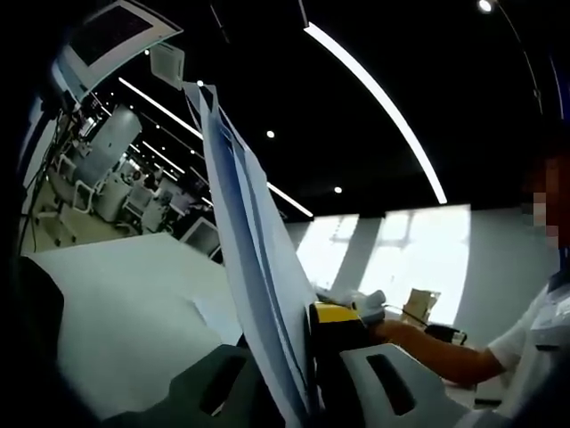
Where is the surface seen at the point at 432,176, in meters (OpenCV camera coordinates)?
(1.640, -0.483, 1.914)

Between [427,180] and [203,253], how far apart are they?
3280mm

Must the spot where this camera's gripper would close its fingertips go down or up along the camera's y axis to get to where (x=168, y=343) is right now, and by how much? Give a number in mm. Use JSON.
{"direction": "down", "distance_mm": 79}

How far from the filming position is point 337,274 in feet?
11.619

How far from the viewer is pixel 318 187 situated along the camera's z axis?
13.584 feet

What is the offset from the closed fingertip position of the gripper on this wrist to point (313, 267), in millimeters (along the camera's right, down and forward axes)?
(272, 1166, 4037)

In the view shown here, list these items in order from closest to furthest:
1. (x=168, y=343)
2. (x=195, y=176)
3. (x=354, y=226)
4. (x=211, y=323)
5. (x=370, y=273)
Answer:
(x=168, y=343)
(x=211, y=323)
(x=195, y=176)
(x=370, y=273)
(x=354, y=226)

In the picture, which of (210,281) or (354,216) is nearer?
(210,281)

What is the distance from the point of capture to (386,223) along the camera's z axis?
3.363m

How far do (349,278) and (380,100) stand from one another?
9.524 feet

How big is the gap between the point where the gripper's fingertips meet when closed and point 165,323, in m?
0.178

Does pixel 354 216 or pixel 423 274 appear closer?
pixel 423 274

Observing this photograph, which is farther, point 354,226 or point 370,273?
point 354,226

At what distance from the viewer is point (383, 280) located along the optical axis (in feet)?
8.867

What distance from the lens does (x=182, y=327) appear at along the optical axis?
165 millimetres

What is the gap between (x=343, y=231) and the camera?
13.674 ft

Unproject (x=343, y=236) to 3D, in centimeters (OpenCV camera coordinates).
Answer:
(91.0, 49.0, 406.4)

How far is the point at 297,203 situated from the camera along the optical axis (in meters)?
4.684

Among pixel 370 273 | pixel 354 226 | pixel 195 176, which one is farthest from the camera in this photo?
pixel 354 226

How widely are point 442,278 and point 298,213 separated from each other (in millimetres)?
4413

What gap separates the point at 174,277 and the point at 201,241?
1.443 meters

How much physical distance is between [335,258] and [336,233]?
26.72 inches

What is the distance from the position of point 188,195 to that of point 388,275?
11.491 ft

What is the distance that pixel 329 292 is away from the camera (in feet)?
11.026

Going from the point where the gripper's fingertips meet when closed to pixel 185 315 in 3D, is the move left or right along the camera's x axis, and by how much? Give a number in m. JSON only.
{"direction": "left", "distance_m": 0.166}

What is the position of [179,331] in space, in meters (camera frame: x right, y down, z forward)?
(-0.145, 0.138, 0.154)

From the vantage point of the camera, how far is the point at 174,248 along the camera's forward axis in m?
0.605
